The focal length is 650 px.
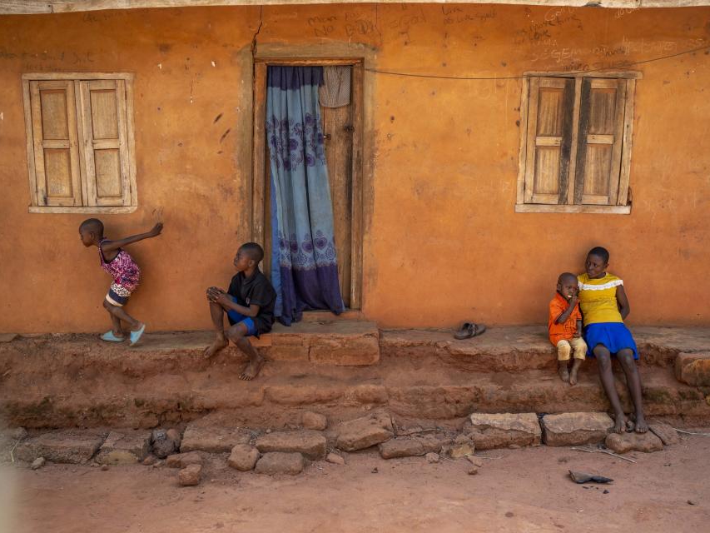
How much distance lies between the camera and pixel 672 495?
399cm

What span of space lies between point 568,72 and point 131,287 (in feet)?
12.8

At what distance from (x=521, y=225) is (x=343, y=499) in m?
2.65

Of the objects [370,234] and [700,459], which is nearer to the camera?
[700,459]

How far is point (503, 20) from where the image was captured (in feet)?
16.7

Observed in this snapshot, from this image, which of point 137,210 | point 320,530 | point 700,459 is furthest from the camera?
point 137,210

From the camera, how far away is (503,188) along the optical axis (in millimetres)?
5297

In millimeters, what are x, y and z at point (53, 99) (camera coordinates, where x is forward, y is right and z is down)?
(5176, -2410, -1335)

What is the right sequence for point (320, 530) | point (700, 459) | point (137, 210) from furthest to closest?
point (137, 210)
point (700, 459)
point (320, 530)

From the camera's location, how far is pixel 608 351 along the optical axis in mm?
4787

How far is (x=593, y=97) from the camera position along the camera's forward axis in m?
5.23

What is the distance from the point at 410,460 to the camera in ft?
14.8

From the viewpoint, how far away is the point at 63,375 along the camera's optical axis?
4.99 metres

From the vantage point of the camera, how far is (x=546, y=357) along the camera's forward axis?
4968 mm

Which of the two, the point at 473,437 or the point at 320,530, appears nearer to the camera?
the point at 320,530

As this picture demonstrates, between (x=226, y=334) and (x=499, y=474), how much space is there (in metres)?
2.19

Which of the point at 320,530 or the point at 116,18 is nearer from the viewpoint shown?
the point at 320,530

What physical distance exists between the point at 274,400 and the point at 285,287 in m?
0.96

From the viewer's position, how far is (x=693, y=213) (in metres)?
5.36

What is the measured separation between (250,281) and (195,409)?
3.43ft

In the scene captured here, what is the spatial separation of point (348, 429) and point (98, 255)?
2.49 m

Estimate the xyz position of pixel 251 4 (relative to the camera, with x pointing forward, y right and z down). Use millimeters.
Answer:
(4522, -722, -1831)

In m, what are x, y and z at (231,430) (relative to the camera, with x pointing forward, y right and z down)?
(4.76, -0.91, 1.21)
